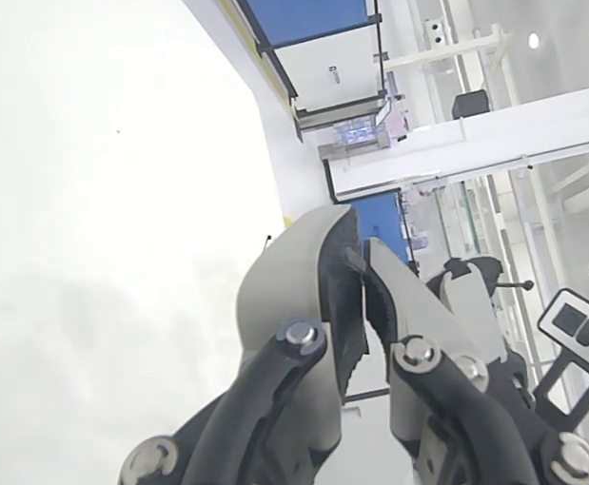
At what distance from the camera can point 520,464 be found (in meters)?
0.063

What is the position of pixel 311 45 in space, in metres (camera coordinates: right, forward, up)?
(0.116, 2.773, 1.270)

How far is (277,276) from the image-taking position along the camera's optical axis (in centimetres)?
11.7

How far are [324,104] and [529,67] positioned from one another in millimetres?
2286

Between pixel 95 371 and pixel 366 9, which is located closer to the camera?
pixel 95 371

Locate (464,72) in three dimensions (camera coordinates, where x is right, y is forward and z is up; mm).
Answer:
(1803, 4350, 1800)

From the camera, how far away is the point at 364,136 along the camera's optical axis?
3387 millimetres

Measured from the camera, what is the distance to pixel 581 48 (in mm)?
3290

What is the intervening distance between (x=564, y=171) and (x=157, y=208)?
445.0 cm

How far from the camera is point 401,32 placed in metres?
4.162

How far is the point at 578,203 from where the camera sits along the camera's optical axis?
3.879m

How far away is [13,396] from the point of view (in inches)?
8.22

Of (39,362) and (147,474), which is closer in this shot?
(147,474)

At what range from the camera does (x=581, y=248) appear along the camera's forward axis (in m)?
3.927

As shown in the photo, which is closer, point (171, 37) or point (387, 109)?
point (171, 37)

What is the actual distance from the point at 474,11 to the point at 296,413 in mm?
5467

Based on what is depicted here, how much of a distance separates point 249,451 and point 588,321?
0.237m

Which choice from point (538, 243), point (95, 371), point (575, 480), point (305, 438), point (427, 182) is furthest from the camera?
point (538, 243)

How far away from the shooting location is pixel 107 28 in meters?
0.347

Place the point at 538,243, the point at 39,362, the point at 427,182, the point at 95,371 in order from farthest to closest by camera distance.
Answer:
the point at 538,243, the point at 427,182, the point at 95,371, the point at 39,362

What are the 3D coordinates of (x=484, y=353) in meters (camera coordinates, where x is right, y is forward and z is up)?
(0.082, 0.178, -0.048)

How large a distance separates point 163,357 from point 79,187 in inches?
5.16

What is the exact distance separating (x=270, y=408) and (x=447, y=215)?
487.3cm
